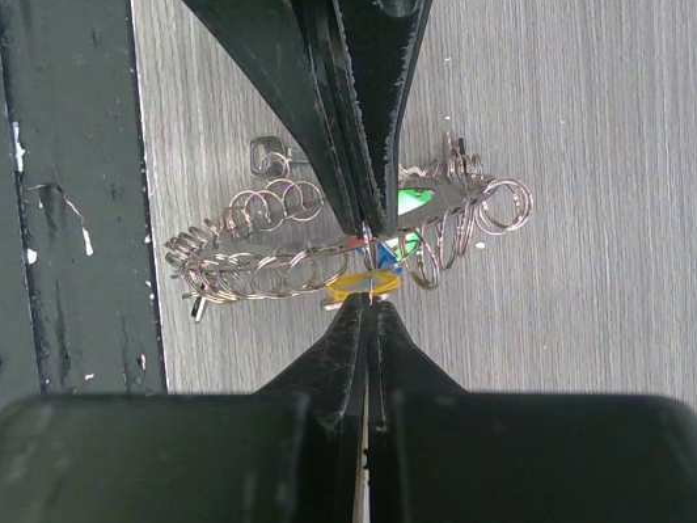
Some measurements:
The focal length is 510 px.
- Which is closer to the camera if you compare pixel <198, 54> and pixel <349, 47>? Answer in JSON.
- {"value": "pixel <349, 47>"}
- Which is closer to the camera if you compare pixel <659, 296> and pixel <203, 309>? Answer in JSON.
- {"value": "pixel <203, 309>"}
- Which is closer to the camera if you compare pixel <9, 126> and pixel <695, 147>? Answer in JSON.
- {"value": "pixel <9, 126>"}
- Less than 50 mm between the lens and pixel <315, 13>? Answer in JSON.
- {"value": false}
- In the actual world, pixel <198, 54> is how far from pixel <9, 126> in mm? A rough figure will do. Answer in JSON.
- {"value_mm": 99}
- If I drew a straight line from pixel <203, 309> to pixel <315, 13>, how long would it be in mm? A rough figure will do. Answer in JSON.
- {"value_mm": 221}
